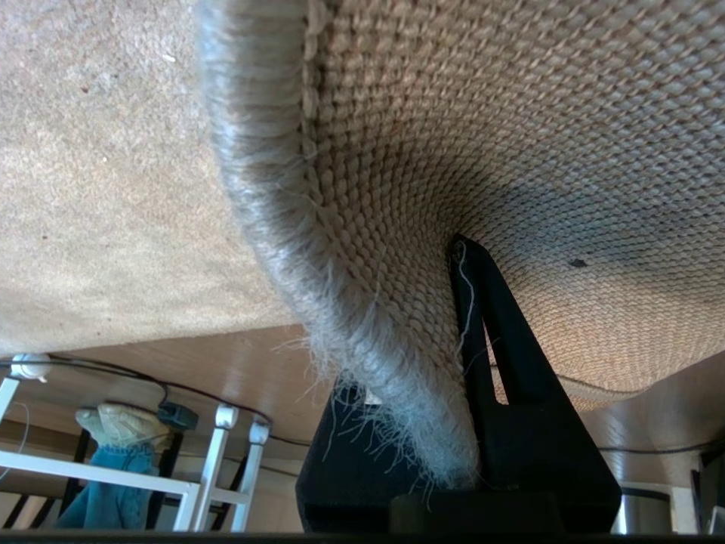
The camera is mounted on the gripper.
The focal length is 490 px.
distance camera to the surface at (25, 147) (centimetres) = 28.5
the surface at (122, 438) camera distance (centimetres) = 115.6
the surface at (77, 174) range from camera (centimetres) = 30.4
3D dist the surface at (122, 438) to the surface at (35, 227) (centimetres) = 94.1
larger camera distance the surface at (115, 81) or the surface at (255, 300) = surface at (255, 300)
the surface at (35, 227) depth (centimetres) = 37.6
